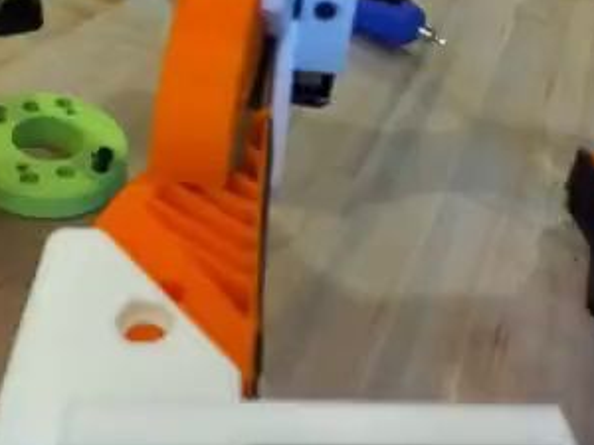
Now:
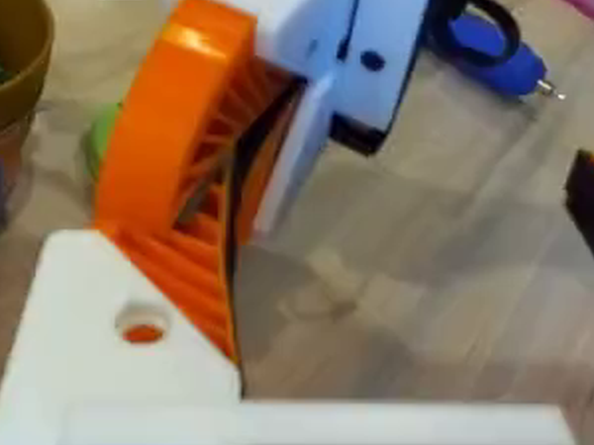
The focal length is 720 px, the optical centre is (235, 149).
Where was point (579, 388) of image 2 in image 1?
[485, 325]
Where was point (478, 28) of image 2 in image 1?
out of view
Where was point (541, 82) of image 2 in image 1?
[422, 29]
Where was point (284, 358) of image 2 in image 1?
hidden
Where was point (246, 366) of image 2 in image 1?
hidden
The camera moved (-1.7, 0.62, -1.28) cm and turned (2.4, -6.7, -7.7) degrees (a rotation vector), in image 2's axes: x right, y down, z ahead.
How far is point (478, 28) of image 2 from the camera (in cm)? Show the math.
In image 1: out of view, so can't triangulate
Depth by eye ≈ 61.2 cm
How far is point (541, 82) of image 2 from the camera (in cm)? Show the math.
In image 1: (422, 29)
Lens distortion: small
Without the rotation = (422, 29) rotated by (-2.4, 6.7, 7.7) degrees = (527, 88)
Parallax in x = 527 − 541 = -14 px
Pixels from centre = 527 − 235 = 292 px
Depth = (focal length × move right − pixels from centre × move ahead) ÷ parallax = (720 × (-1.7) − 292 × (-1.28)) ÷ (-14) = (-1224 − (-373.76)) ÷ (-14) = -850.24 ÷ (-14) = 60.7 cm
